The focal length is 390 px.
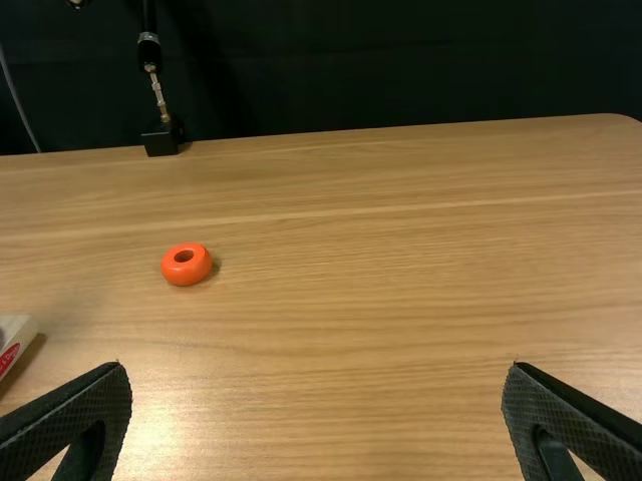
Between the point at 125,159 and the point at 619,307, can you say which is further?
the point at 125,159

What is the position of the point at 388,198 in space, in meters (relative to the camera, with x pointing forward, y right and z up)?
(0.432, 0.082, 0.048)

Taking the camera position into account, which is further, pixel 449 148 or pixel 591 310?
pixel 449 148

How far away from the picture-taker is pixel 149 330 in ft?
0.99

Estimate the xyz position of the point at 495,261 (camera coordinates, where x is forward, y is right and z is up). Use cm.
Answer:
(33.9, 15.8, -1.6)

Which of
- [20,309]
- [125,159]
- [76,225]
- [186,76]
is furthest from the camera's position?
[186,76]

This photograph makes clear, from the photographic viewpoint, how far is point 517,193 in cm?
42.3

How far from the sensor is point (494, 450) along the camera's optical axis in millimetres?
214

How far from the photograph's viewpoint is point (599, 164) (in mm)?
462

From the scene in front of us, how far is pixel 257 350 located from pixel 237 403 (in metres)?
0.04

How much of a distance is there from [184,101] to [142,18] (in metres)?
0.16

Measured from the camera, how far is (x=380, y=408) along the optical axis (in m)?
0.24

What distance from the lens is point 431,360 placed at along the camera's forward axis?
0.862ft

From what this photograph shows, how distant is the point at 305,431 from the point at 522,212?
0.31 metres

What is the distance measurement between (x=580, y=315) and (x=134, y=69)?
0.73 metres

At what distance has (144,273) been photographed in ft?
1.17

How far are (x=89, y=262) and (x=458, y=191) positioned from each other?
1.287ft

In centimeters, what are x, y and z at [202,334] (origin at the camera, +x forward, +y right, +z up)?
(29.5, -8.5, -7.0)

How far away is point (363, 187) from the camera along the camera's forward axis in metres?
0.46

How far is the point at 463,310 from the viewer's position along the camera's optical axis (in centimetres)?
29.7

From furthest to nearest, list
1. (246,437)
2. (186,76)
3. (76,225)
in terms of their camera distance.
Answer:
(186,76)
(76,225)
(246,437)

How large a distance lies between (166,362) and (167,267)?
0.09m
